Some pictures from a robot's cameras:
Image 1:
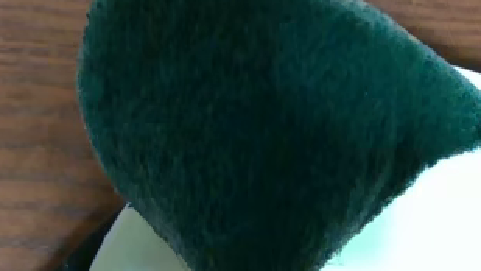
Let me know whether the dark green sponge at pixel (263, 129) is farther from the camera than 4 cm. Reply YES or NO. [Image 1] YES
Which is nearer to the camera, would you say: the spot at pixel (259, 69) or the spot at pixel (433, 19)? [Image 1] The spot at pixel (259, 69) is closest.
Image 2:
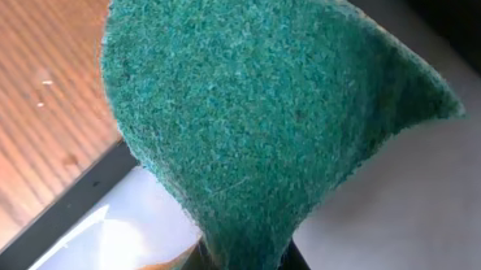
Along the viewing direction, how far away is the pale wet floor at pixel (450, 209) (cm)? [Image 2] It's 20.3 cm away.
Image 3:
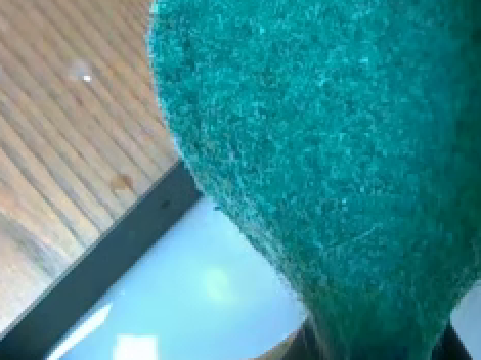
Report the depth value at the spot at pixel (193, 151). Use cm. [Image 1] The depth is 7.7 cm.
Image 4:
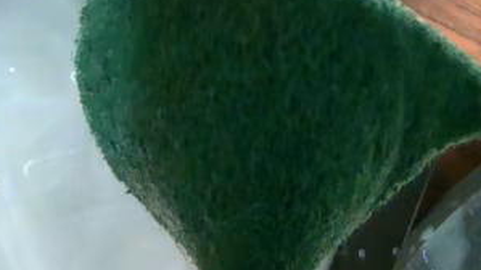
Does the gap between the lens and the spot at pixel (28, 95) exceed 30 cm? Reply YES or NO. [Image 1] NO
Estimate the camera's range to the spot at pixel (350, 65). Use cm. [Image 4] Its depth is about 7.6 cm.
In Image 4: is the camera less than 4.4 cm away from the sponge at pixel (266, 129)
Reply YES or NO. NO
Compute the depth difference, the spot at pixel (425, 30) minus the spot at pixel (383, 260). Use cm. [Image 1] 3.7 cm more distance.
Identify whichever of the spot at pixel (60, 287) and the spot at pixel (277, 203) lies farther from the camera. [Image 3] The spot at pixel (60, 287).
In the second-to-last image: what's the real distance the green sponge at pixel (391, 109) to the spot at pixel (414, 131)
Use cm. ~0.4 cm
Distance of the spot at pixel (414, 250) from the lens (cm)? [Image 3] Roughly 7.4 cm from the viewpoint.
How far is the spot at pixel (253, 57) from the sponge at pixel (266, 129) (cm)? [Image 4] About 1.1 cm.
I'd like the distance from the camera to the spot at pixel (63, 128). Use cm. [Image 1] 17.2 cm.
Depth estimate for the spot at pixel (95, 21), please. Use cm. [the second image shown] That's 21.1 cm.
